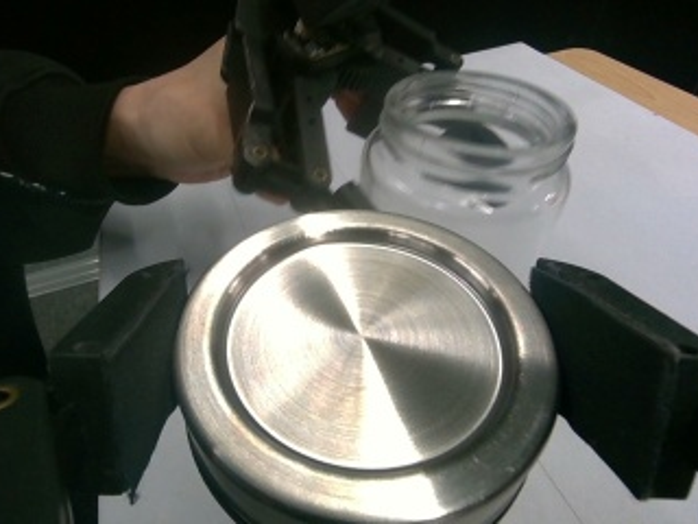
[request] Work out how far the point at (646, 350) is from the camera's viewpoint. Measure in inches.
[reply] Roughly 2.7 inches from the viewpoint.
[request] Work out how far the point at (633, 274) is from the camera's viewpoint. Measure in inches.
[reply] Roughly 12.3 inches from the viewpoint.
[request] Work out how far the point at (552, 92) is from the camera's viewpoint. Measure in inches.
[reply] Roughly 19.4 inches from the viewpoint.
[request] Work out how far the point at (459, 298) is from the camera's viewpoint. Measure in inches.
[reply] Roughly 3.4 inches from the viewpoint.
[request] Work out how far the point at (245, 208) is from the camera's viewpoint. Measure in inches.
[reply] Roughly 14.7 inches from the viewpoint.
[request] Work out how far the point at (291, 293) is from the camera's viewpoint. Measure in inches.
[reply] Roughly 3.4 inches from the viewpoint.
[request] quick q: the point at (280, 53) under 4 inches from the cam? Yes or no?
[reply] No.
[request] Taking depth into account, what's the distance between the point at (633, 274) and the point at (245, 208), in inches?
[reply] Just about 10.8 inches.
